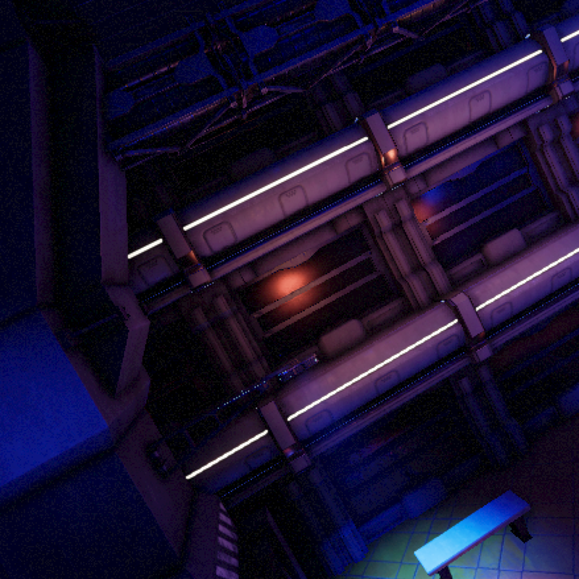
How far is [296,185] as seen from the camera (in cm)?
928

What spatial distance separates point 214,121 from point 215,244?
258cm

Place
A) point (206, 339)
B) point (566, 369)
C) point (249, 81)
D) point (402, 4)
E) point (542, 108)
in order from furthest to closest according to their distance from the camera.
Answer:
point (566, 369) → point (542, 108) → point (206, 339) → point (402, 4) → point (249, 81)

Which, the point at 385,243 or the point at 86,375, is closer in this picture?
the point at 86,375

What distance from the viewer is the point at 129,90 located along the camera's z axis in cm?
689

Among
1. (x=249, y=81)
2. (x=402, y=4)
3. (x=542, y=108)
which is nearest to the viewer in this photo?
(x=249, y=81)

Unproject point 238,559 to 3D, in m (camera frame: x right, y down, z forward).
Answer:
(-0.94, 4.97, 7.66)

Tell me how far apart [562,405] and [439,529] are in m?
4.80

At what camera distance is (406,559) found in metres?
9.50

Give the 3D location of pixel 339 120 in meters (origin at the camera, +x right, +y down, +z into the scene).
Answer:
(1.21, -4.02, 10.15)

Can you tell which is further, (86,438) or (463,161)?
(463,161)

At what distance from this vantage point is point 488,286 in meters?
10.0

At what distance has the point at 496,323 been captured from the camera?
1014 cm

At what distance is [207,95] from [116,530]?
671cm

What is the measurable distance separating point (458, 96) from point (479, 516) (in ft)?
30.5

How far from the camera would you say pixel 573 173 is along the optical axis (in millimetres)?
11240

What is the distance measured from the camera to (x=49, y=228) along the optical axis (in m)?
5.85

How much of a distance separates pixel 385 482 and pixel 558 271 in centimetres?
686

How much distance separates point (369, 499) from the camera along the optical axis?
1085 centimetres

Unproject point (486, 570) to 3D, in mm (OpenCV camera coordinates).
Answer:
(3947, 5645, 8256)

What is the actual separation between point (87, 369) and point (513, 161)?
11422 mm

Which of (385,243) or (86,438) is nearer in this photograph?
(86,438)

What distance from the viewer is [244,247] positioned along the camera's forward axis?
31.5 ft
